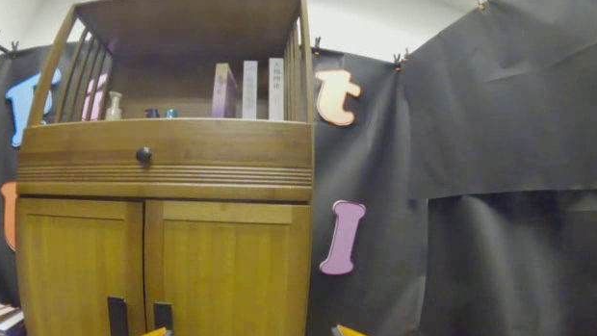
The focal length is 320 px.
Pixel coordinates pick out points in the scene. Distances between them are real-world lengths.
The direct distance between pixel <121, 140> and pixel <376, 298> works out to 108 centimeters.
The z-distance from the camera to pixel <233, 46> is 88 centimeters.
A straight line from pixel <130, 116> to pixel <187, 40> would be 33 centimeters long.
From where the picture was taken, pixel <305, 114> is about 63 centimeters away.
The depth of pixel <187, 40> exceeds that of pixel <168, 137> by 35 centimeters.
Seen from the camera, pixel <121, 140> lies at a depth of 47 centimeters.
